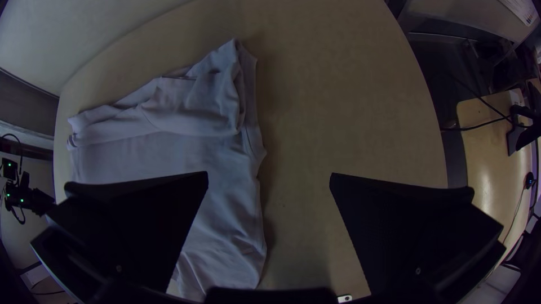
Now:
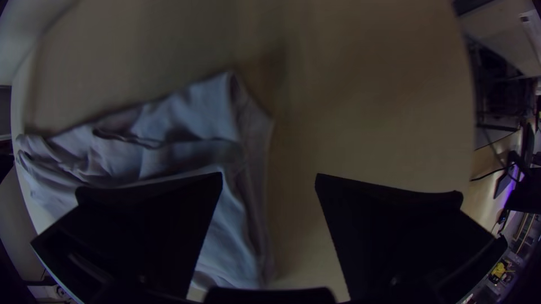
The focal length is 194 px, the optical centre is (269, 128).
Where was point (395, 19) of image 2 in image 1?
[323, 8]
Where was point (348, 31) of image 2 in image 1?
[294, 19]
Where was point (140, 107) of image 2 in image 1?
[192, 65]
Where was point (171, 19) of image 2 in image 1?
[210, 28]
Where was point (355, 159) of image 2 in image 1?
[307, 71]
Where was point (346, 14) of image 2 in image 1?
[293, 12]
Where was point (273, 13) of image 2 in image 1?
[257, 19]
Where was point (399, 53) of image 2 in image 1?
[326, 22]
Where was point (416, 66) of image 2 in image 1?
[340, 25]
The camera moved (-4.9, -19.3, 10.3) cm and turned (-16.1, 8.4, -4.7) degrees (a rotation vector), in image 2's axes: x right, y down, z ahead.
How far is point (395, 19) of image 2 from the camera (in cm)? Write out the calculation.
Same point in image 1: (323, 8)
Lens distortion: too large to triangulate
Depth by eye ≈ 15.1 cm
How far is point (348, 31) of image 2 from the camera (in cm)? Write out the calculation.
Same point in image 1: (294, 19)
Lens distortion: too large to triangulate
Depth by eye ≈ 15.3 cm
